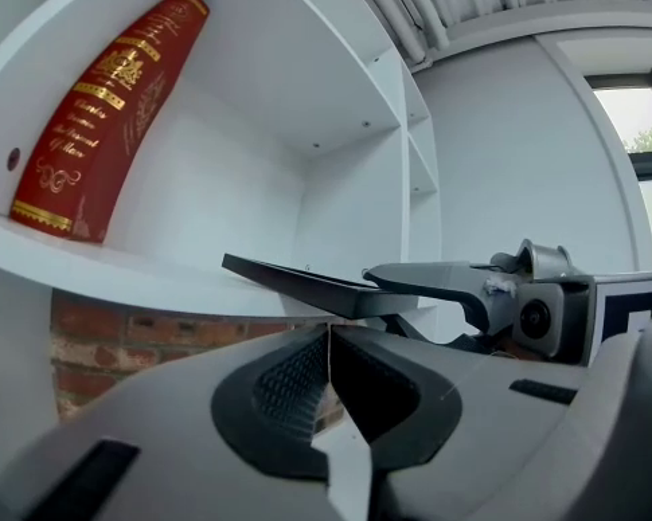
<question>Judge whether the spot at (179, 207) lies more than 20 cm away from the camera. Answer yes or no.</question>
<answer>Yes.</answer>
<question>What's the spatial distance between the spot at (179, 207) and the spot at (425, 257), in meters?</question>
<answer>0.598</answer>
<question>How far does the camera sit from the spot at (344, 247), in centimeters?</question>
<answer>36.9</answer>
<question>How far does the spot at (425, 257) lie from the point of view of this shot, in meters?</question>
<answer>0.555</answer>
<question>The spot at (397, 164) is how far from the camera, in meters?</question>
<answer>0.324</answer>
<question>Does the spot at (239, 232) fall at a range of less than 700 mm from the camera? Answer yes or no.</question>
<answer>Yes.</answer>
